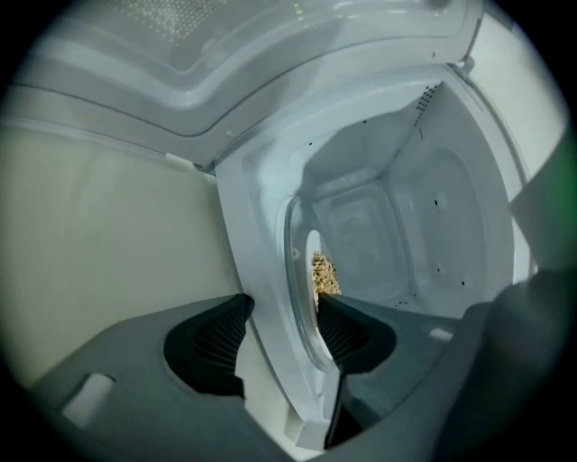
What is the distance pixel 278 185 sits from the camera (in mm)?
150

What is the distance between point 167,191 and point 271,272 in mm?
102

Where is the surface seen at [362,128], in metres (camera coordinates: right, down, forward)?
(0.077, -0.104, 0.110)

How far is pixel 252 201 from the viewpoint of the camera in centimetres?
10.7

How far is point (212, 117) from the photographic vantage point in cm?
6.5

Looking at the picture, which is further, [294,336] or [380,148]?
[380,148]

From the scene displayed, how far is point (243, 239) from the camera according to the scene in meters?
0.10

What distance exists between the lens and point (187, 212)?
3.73 inches

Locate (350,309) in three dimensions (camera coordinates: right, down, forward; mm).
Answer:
(34, 43, 63)

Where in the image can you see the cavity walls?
(414, 217)

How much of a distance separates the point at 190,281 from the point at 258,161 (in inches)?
4.38

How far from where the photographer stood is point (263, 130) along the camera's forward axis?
0.09 meters

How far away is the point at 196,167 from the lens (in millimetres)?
104

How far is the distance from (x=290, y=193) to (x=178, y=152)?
0.14 metres

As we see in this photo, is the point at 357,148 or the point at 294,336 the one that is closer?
the point at 294,336

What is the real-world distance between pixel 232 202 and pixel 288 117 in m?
0.08

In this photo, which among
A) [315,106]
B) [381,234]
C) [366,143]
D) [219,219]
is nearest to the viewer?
[315,106]

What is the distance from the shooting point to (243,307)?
0.09m
